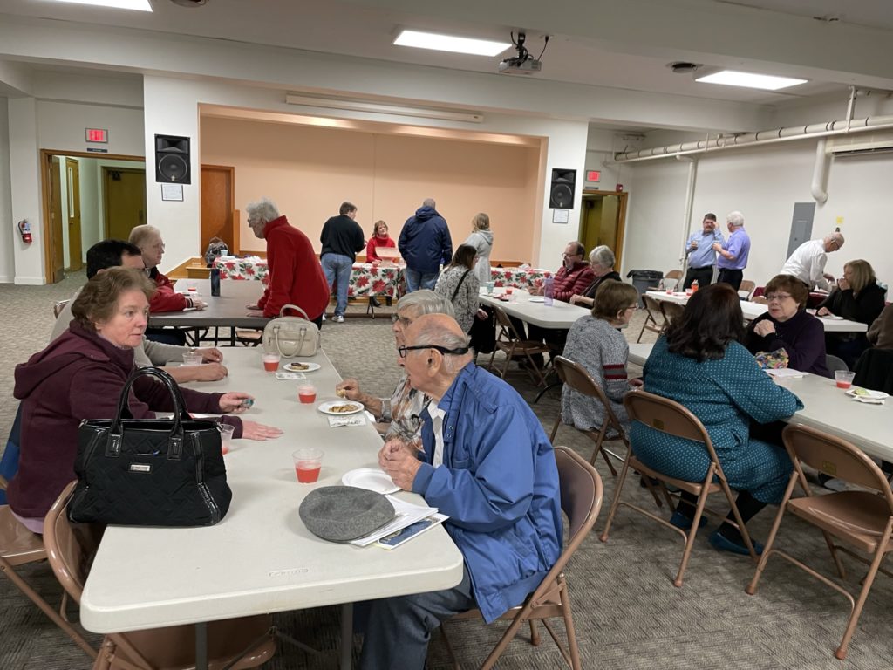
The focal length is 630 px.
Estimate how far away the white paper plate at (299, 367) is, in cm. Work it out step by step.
Edges: (282, 367), (320, 367)
True size ≈ 17.5 cm
Apparent size = 320 - 282 = 38 px
Distance from the camera = focal length · true size / apparent size = 630 · 17.5 / 38 = 290.1 cm
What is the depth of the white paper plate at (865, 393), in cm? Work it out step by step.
Edges: (845, 391), (886, 399)
True size ≈ 20.0 cm
Apparent size = √((886 - 845)² + (399 - 391)²) = 42 px
Distance from the camera = focal length · true size / apparent size = 630 · 20.0 / 42 = 300.0 cm
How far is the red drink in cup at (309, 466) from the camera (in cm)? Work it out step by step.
Edges: (307, 448), (307, 483)
True size ≈ 9.5 cm
Apparent size = 483 - 448 = 35 px
Distance from the camera = focal length · true size / apparent size = 630 · 9.5 / 35 = 171.0 cm
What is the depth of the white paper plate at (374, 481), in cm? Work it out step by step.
Edges: (343, 475), (400, 488)
True size ≈ 15.9 cm
Apparent size = √((400 - 343)² + (488 - 475)²) = 58 px
Distance from the camera = focal length · true size / apparent size = 630 · 15.9 / 58 = 172.7 cm
